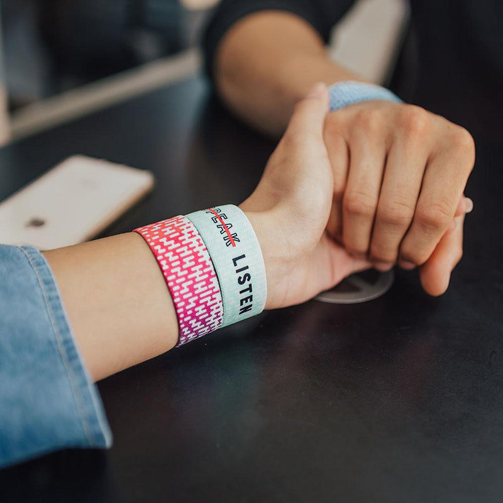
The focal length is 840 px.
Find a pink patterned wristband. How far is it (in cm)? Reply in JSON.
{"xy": [187, 275], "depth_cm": 39.0}
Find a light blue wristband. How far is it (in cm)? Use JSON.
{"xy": [233, 259], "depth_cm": 39.7}
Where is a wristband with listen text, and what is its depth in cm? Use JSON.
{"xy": [209, 268], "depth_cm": 39.2}
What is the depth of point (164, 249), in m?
0.394
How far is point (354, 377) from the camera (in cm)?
38.6
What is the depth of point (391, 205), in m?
0.443
